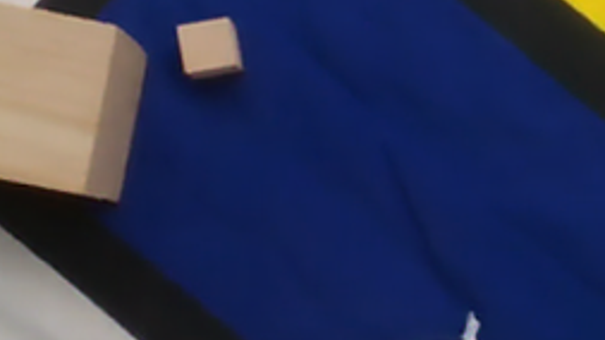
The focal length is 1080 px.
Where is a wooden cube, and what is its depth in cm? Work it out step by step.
Position in the image: (34, 75)
Opposite edges: (12, 181), (46, 12)
Span in pixels = sqrt((46 - 12)^2 + (181 - 12)^2) = 172 px
Actual span ≈ 5.8 cm
Depth = focal length * actual span / span in pixels = 1080 * 5.8 / 172 = 36.4 cm
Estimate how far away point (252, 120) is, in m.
0.423
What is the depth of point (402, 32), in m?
0.425
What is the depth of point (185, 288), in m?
0.420
